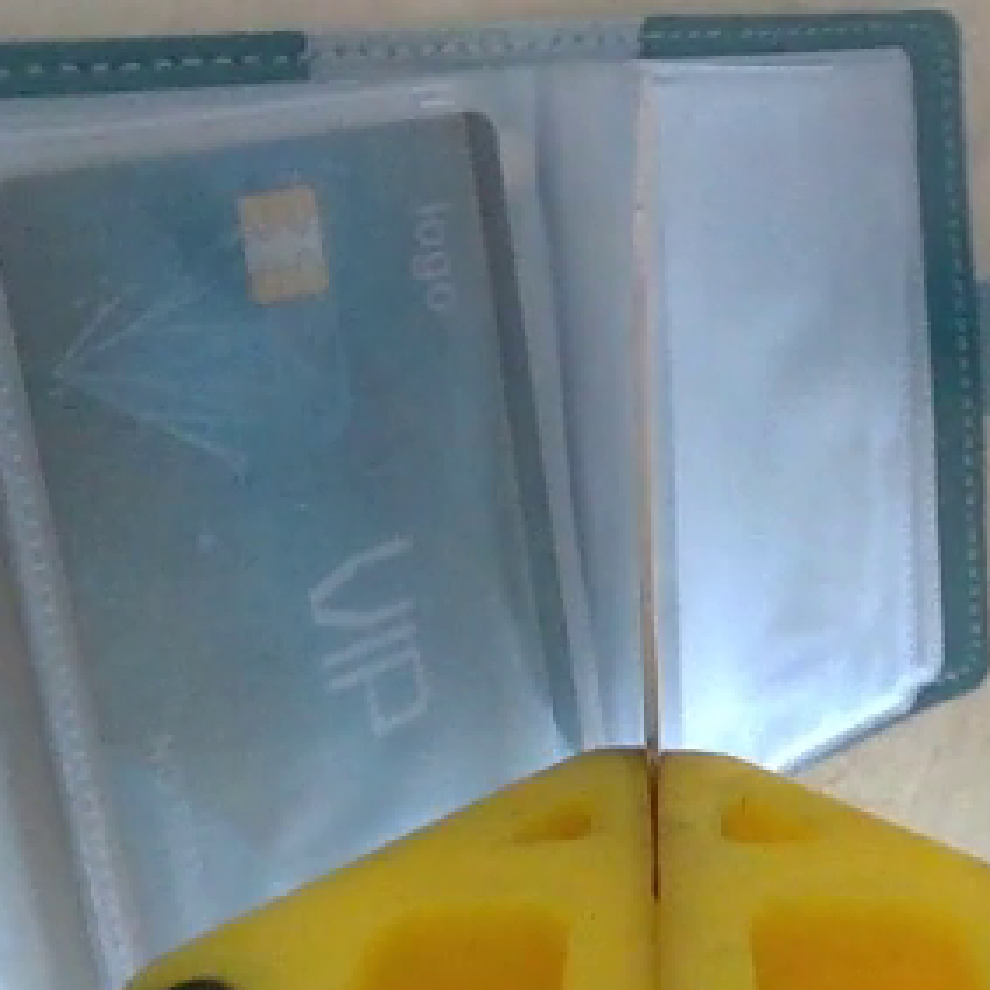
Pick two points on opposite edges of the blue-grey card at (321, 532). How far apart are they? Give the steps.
True size: about 5.2 cm
Edges: (54, 571), (542, 500)
Size in the image = sqrt((542 - 54)^2 + (571 - 500)^2) = 493 px
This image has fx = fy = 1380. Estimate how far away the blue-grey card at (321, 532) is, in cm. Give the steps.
Distance = focal length * true size / size in the image = 1380 * 5.2 / 493 = 14.6 cm
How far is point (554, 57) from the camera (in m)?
0.165
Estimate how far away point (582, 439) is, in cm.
16.0
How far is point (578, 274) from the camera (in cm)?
15.9
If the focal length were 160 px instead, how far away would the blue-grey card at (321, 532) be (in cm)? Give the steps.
Distance = focal length * true size / size in the image = 160 * 5.2 / 493 = 1.7 cm
